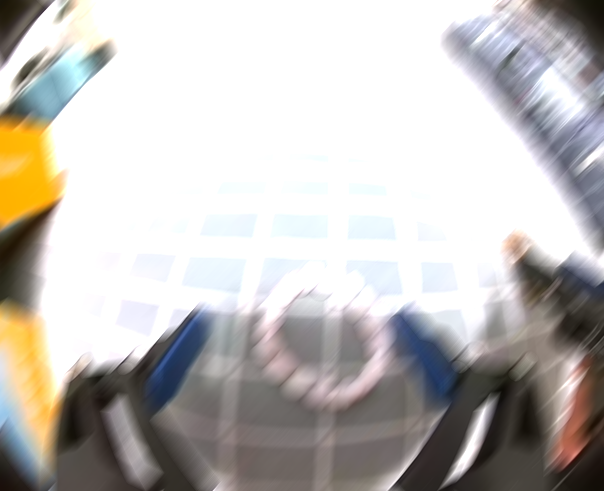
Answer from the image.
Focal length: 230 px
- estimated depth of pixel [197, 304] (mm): 124
